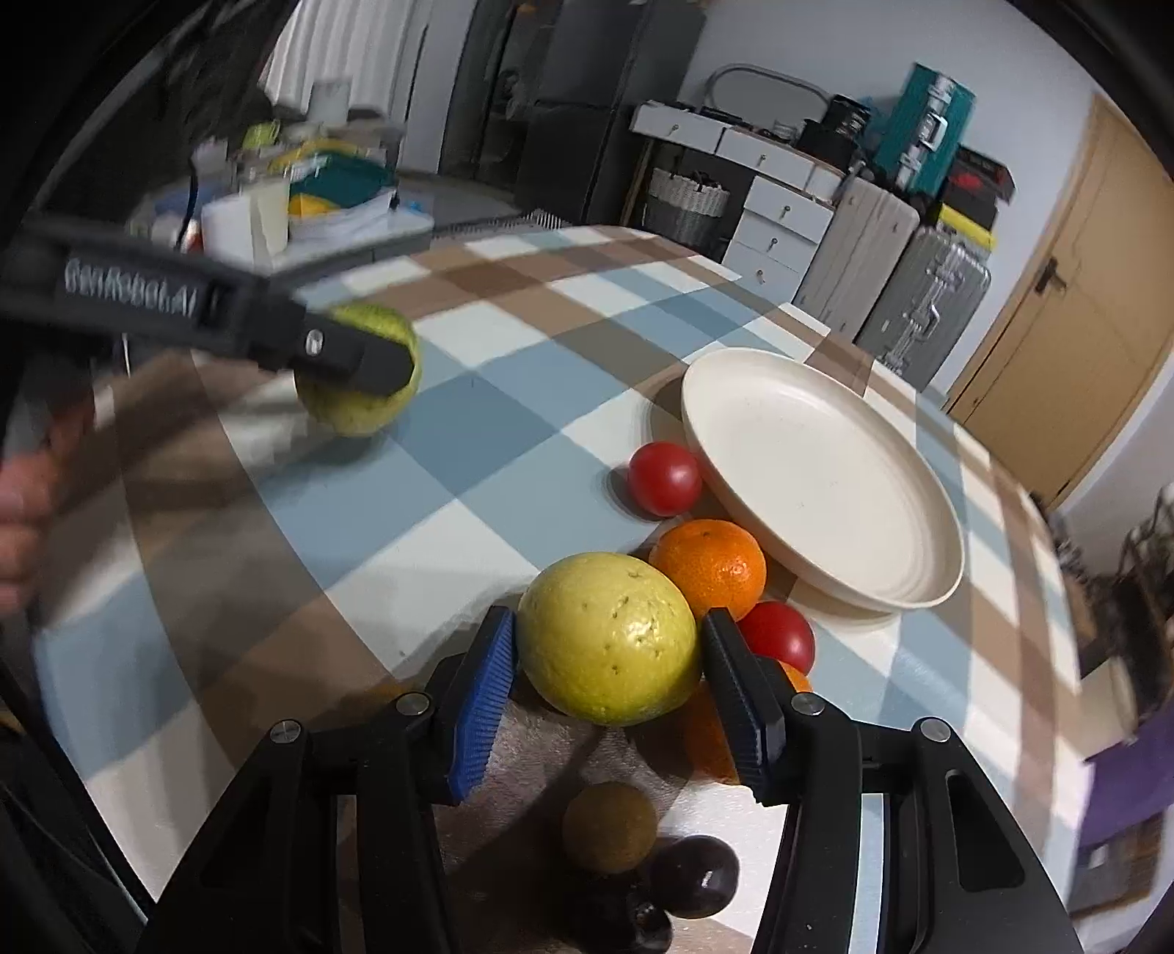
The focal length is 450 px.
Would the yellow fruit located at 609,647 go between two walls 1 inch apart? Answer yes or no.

no

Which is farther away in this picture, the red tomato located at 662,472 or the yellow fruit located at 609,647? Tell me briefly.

The red tomato.

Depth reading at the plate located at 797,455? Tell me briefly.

Roughly 9.9 inches from the viewpoint.

